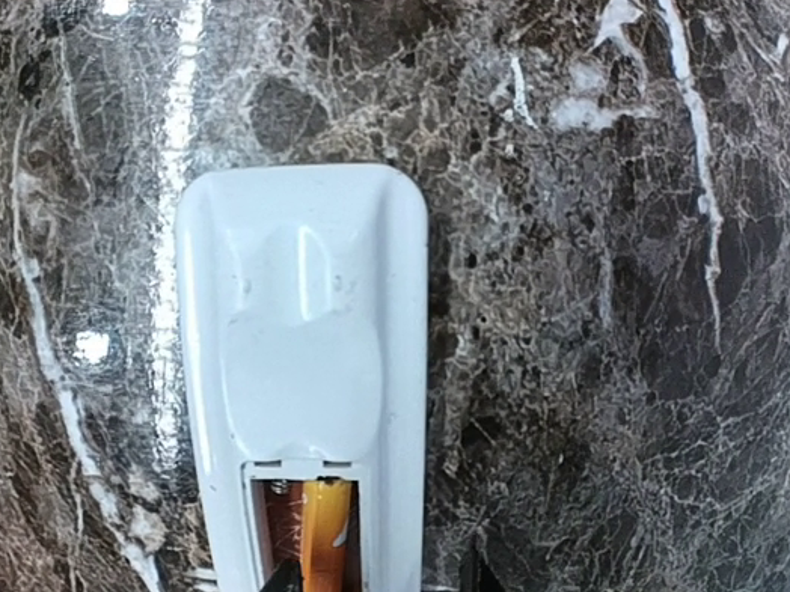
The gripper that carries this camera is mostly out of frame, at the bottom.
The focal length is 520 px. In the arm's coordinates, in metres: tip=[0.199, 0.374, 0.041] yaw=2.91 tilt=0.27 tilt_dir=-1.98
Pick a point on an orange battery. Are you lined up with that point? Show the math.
Orange battery: pixel (324, 529)
Going straight down, the gripper lands at: (379, 556)
Offset right in the image ≈ -0.011 m
Offset up in the image ≈ 0.008 m
Image right, in the arm's axes = (cos(yaw), sin(yaw)) = (cos(2.91), sin(2.91)) = (-0.973, 0.230)
Image up, in the arm's axes = (-sin(yaw), cos(yaw)) = (-0.230, -0.973)
Move = offset right * image right + offset up * image up = -0.011 * (-0.973, 0.230) + 0.008 * (-0.230, -0.973) = (0.009, -0.010) m
Target = tip + move = (0.199, 0.374) + (0.009, -0.010) = (0.208, 0.364) m
Length of the move = sqrt(0.009^2 + (-0.010)^2) = 0.013 m
Lined up (within 0.02 m)? 0.013 < 0.02, so yes
